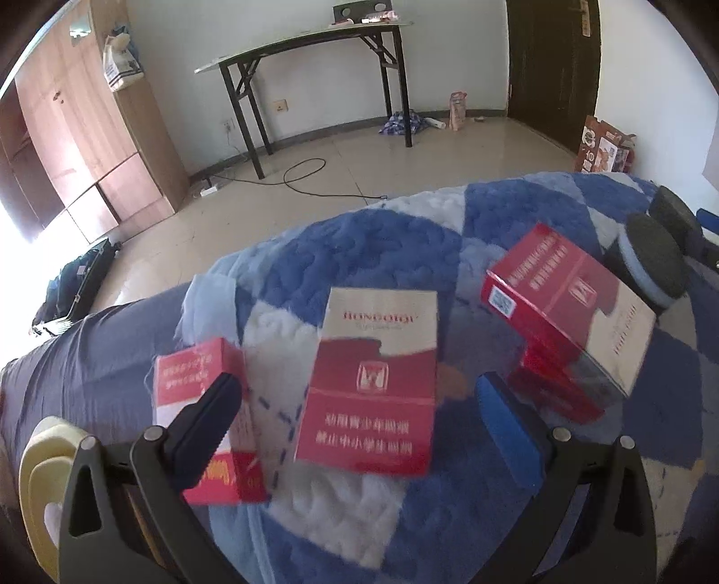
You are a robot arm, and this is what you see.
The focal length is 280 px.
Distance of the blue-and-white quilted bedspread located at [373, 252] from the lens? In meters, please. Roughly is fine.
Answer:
Roughly 0.16 m
